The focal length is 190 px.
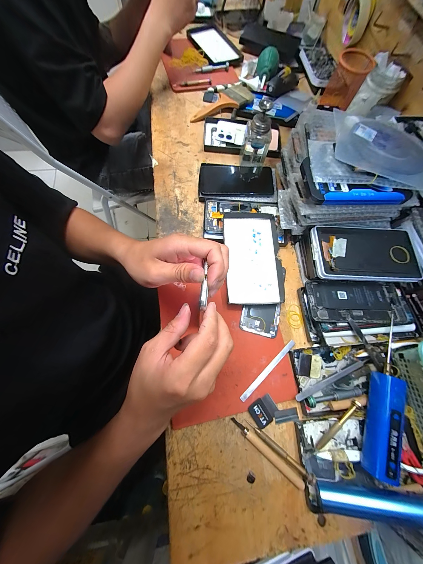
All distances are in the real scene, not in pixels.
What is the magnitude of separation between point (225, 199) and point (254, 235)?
0.107m

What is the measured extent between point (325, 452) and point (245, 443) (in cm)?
11.6

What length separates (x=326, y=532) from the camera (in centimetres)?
25.6

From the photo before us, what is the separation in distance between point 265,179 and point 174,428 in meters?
0.555

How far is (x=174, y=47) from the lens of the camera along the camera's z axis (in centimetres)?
56.0

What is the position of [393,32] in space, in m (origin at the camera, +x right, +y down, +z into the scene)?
(0.394, -0.539, 0.411)

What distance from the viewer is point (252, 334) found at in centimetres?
33.2

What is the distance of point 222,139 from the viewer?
0.477 m

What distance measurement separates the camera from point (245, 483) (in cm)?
27.0

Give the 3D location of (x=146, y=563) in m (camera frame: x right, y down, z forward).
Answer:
(-0.104, 0.450, 0.304)

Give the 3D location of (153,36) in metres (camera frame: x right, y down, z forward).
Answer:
(-0.132, -0.561, 0.435)

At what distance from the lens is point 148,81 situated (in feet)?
1.671

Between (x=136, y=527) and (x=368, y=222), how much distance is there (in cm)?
73.7

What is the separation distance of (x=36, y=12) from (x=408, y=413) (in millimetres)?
892

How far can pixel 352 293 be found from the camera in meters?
0.337

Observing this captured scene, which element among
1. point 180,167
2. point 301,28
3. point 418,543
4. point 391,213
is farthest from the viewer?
point 301,28

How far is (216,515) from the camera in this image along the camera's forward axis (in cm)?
25.7

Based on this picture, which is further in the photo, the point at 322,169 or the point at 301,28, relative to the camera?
the point at 301,28

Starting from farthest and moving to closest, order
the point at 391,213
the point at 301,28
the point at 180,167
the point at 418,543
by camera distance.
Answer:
1. the point at 301,28
2. the point at 180,167
3. the point at 391,213
4. the point at 418,543

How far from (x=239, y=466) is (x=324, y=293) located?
303 millimetres

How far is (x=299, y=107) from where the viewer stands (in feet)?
1.626

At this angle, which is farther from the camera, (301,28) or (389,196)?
(301,28)

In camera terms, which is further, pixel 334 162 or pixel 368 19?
pixel 368 19
